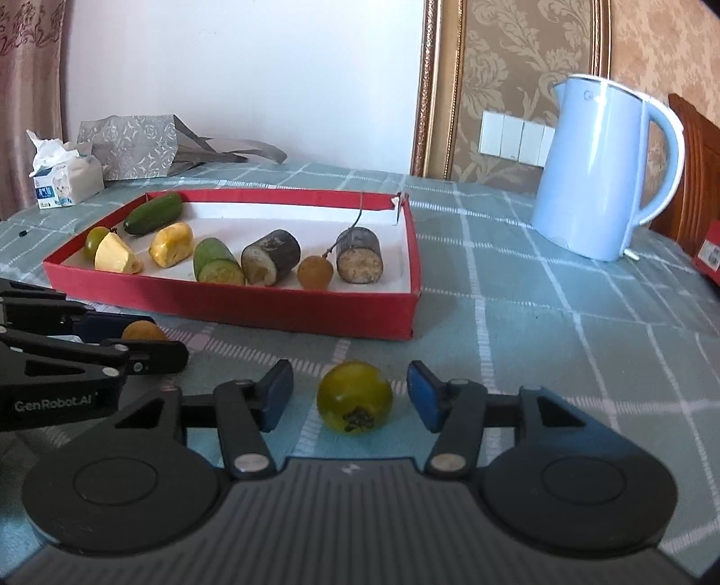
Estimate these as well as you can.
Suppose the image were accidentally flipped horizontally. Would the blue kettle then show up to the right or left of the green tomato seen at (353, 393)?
Left.
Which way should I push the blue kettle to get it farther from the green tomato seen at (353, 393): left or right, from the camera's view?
Right.
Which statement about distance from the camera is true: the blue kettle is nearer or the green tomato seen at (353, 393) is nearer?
The green tomato is nearer.
